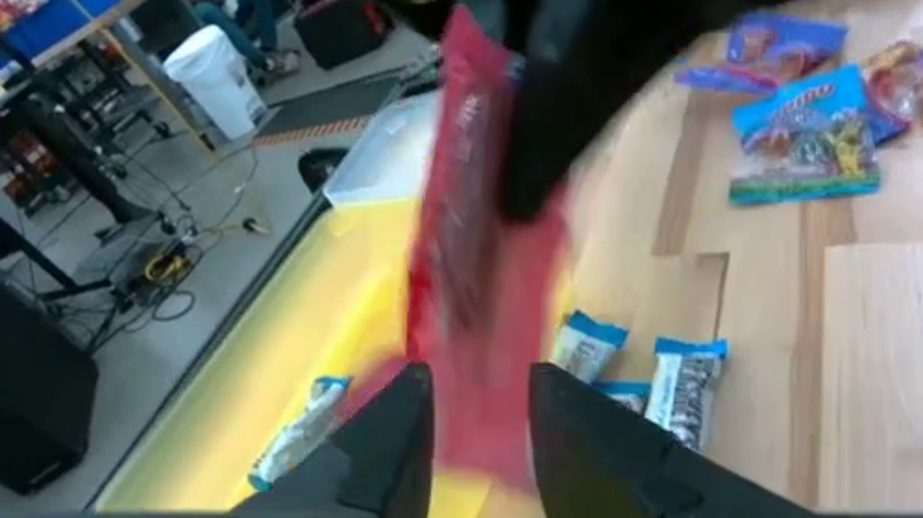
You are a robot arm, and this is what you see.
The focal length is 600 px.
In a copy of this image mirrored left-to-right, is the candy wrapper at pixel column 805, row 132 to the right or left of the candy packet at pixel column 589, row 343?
left
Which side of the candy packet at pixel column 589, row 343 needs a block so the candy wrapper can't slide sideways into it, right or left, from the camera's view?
right
